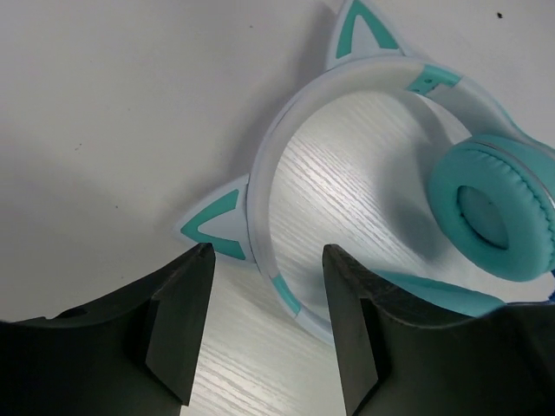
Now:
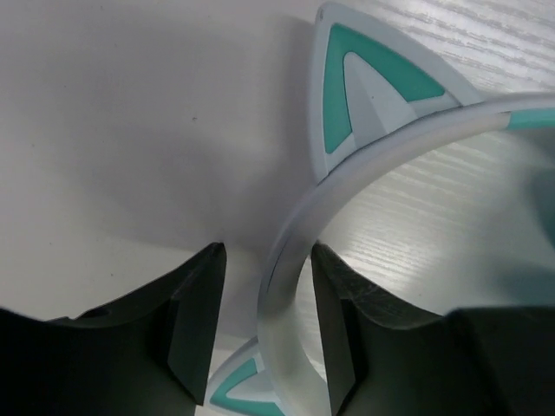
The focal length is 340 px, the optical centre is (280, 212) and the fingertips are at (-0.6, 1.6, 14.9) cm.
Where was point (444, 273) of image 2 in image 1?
[366, 195]
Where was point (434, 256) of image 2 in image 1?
[363, 180]
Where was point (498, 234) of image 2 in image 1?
[399, 175]
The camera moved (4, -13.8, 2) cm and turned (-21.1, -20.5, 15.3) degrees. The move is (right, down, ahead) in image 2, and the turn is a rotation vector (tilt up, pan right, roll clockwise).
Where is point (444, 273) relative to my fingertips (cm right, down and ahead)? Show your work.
Same point in image 1: (366, 195)
Lens distortion: small
Without the rotation = (366, 195) rotated by (21.1, 20.5, -15.3) degrees = (505, -6)
Shift in y = -6 - 273 = -279 px
Pixels from centre = -6 - 212 = -218 px
Depth = (focal length · move down - pixels from centre · move ahead) / shift = (340 · (-13.8) - (-218) · 2) / (-279) = (-4692 - (-436)) / (-279) = -4256 / (-279) = 15.3 cm
Right of the camera = (x - centre x) · depth / focal length = (444 - 280) · 15.3 / 340 = 7.4 cm
Down from the camera = (y - centre y) · depth / focal length = (273 - 212) · 15.3 / 340 = 2.7 cm
From the fingertips = (right, down, depth) - fingertips = (7.4, 2.7, 15.3) - (-0.6, 1.6, 14.9) = (8.0, 1.1, 0.4) cm
Would closing now pinch that exact spot? no
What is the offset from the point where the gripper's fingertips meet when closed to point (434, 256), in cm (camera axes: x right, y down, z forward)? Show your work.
Same point in image 1: (363, 180)
Lens distortion: small
Without the rotation = (363, 180) rotated by (21.1, 20.5, -15.3) degrees = (498, -26)
Shift in y = -26 - 256 = -282 px
Pixels from centre = -26 - 212 = -238 px
Depth = (focal length · move down - pixels from centre · move ahead) / shift = (340 · (-13.8) - (-238) · 2) / (-282) = (-4692 - (-476)) / (-282) = -4216 / (-282) = 15.0 cm
Right of the camera = (x - centre x) · depth / focal length = (434 - 280) · 15.0 / 340 = 6.8 cm
Down from the camera = (y - centre y) · depth / focal length = (256 - 212) · 15.0 / 340 = 1.9 cm
From the fingertips = (right, down, depth) - fingertips = (6.8, 1.9, 15.0) - (-0.6, 1.6, 14.9) = (7.4, 0.3, 0.1) cm
Would closing now pinch that exact spot? no
